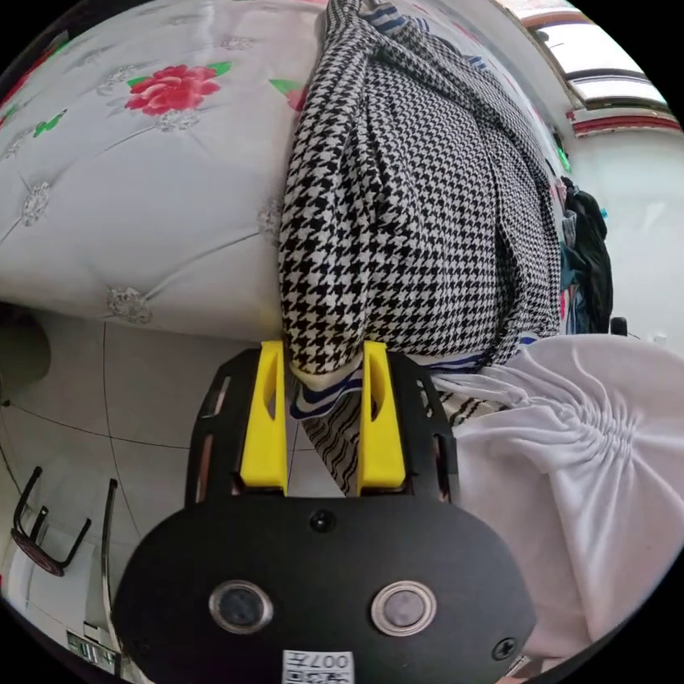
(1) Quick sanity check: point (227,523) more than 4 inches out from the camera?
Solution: Nope
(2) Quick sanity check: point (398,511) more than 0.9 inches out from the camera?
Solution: Yep
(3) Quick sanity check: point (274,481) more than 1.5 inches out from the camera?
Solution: Yep
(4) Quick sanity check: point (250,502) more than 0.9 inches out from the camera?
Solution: Yep
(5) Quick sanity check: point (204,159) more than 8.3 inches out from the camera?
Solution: Nope
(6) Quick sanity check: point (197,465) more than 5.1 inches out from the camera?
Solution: Nope
